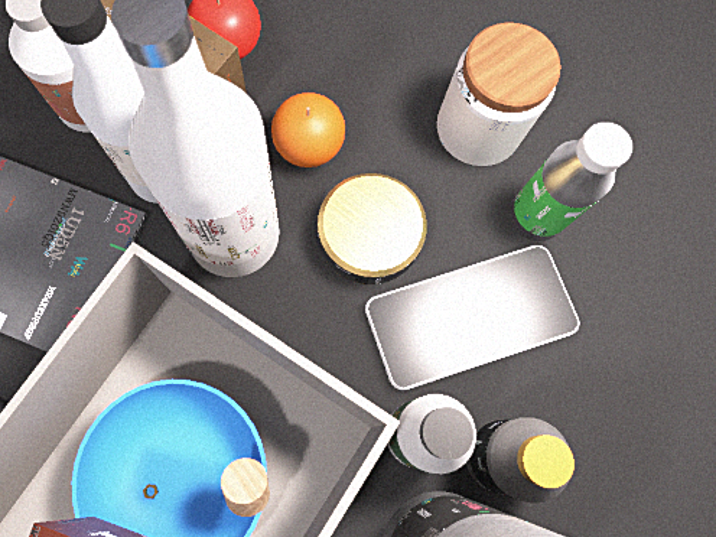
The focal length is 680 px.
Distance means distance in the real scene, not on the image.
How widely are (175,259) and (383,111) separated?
0.22 meters

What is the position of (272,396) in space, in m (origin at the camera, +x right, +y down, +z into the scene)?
(-0.066, 0.098, 0.520)

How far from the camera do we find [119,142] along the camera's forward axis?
0.44 meters

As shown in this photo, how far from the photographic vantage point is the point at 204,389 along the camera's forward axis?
0.48 m

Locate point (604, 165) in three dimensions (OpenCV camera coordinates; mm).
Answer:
(153, -65, 433)

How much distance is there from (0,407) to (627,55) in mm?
601

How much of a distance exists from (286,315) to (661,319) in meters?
0.30

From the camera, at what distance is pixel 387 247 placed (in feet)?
1.71

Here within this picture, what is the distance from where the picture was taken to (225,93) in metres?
0.34

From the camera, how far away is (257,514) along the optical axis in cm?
45.8

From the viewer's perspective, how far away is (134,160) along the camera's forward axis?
0.36 metres

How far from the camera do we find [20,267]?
0.52m

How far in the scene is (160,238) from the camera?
547 millimetres

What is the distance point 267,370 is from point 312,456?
0.07 m

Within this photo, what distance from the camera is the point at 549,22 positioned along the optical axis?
2.031 feet

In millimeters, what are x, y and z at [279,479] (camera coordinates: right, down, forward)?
(-59, 157, 506)
